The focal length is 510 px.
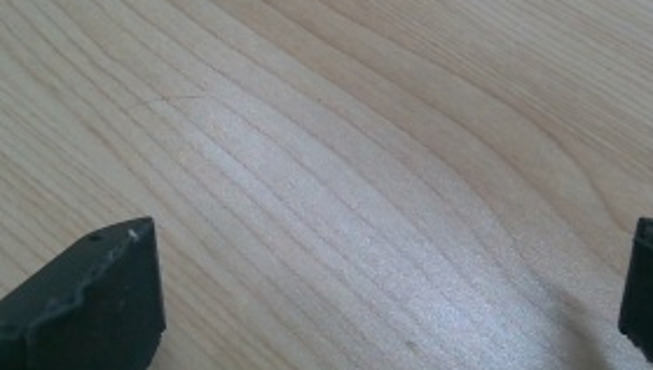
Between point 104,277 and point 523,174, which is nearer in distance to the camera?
point 104,277

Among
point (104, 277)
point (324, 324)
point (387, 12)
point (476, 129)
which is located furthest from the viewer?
point (387, 12)

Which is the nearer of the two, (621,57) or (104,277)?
(104,277)

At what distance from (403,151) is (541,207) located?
37 mm

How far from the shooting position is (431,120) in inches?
5.34

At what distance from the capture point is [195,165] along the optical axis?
0.135 metres

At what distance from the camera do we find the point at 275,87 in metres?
0.146

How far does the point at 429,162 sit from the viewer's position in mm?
129

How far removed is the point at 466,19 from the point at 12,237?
0.138 meters

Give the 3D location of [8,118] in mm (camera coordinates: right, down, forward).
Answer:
(-90, -19, 148)

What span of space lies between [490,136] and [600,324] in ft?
0.171

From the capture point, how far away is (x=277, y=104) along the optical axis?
0.143m

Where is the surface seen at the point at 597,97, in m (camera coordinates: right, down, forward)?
(0.073, -0.024, 0.135)

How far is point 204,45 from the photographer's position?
0.156 meters

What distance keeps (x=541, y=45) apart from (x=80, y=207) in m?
0.133

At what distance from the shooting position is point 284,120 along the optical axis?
14.0 cm

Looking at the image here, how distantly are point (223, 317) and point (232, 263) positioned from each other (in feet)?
0.042

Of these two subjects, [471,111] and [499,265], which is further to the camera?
[471,111]

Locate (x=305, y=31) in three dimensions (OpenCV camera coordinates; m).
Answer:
(-0.006, -0.046, 0.155)

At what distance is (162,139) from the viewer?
14.0 cm

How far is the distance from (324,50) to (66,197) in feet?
0.265

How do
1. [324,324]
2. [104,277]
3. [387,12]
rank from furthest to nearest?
[387,12] > [324,324] > [104,277]

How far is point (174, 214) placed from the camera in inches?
5.04
